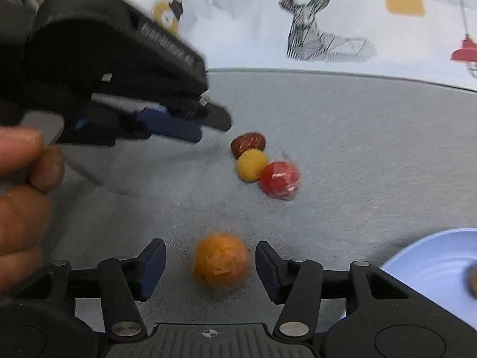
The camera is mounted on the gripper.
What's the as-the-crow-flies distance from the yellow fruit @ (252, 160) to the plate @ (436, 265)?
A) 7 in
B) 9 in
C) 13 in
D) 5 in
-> A
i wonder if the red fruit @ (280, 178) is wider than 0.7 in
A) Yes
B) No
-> A
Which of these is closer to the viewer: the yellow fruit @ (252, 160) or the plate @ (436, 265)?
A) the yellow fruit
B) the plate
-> B
